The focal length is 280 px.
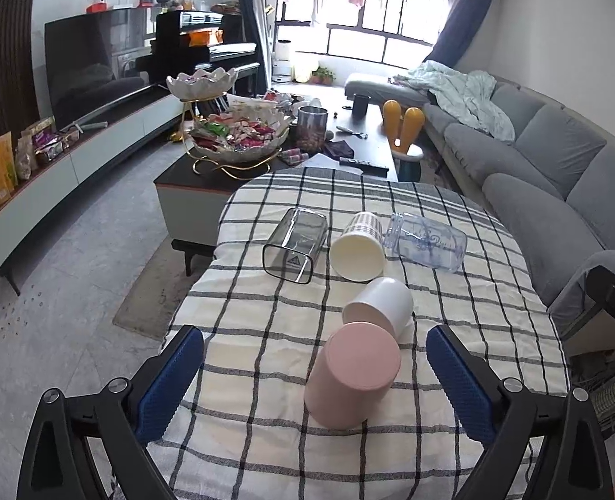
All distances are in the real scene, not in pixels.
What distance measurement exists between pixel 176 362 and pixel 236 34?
146.74 inches

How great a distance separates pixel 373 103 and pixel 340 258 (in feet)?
7.611

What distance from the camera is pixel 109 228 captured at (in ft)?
3.703

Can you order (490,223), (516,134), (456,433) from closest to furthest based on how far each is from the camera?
(456,433), (490,223), (516,134)

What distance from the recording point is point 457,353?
0.082 meters

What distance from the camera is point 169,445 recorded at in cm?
19.6

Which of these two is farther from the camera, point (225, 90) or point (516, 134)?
point (516, 134)

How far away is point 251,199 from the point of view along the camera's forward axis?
0.494m

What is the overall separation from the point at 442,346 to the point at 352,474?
0.202 m

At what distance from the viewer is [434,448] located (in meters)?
0.212

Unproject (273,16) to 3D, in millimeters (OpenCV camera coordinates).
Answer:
(-572, -3652, 3201)

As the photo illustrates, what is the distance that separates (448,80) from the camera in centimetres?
198.4

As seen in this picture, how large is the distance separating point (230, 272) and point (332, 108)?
1.289m

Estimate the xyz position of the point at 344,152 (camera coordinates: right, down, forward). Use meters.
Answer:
(0.120, -0.320, 0.869)

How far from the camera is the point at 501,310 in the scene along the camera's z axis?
350 mm

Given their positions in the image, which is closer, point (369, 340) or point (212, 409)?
point (369, 340)

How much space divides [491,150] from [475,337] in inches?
52.33

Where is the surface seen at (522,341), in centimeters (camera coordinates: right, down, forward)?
(32.0, 13.8, 30.6)

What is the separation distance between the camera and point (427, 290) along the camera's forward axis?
375 mm

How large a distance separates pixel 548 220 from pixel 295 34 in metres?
4.607

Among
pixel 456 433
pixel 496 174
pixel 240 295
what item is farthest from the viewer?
pixel 496 174

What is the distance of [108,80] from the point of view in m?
1.361

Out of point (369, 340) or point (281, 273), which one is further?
point (281, 273)
